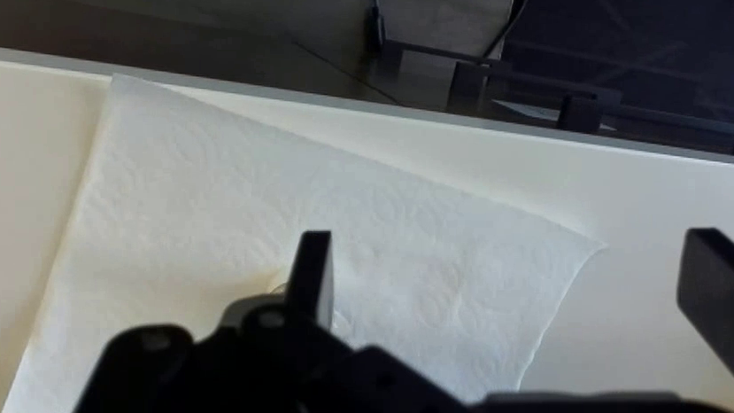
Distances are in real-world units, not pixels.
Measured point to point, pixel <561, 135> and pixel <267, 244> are 18cm apart.
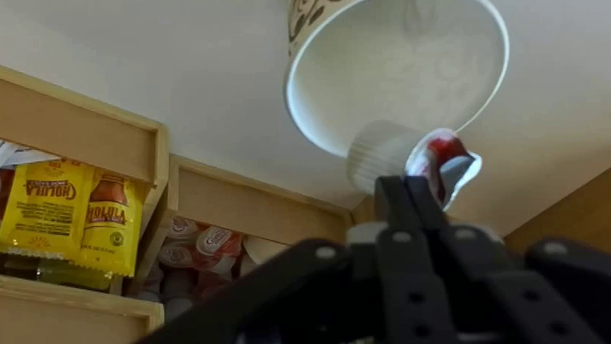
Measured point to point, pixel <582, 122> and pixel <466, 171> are 32cm apart.
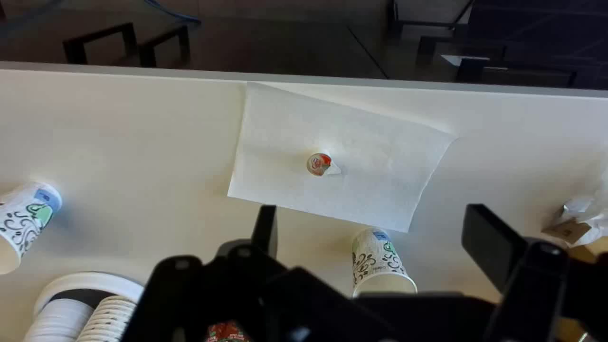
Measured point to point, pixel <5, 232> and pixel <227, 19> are 98cm apart.
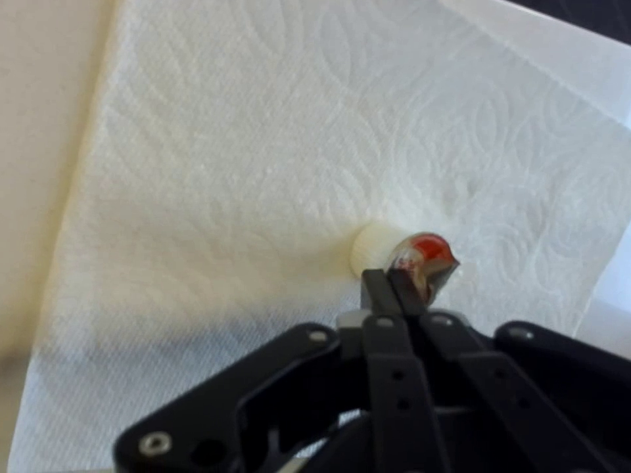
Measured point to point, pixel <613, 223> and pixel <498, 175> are 10cm apart.
